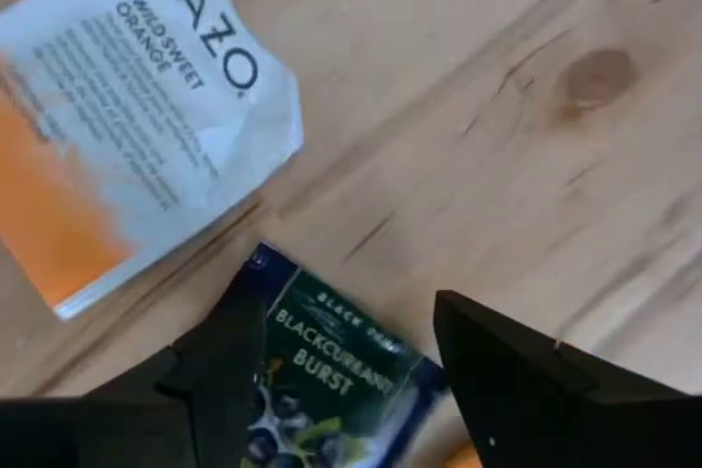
[request] State the lateral offset of the white-orange sachet at x=102, y=143 with respect to the gripper tips. Use mm. No need to be exact.
[reply] 64 left
[request] My hand camera: how far up or down to the white-orange sachet at x=102, y=143 from my aim, in mm? No need to be exact.
[reply] 40 up
[request] How far does the hand need to go straight ahead to be even with the white-orange sachet at x=102, y=143, in mm? No need to be exact. Number only.
[reply] 10
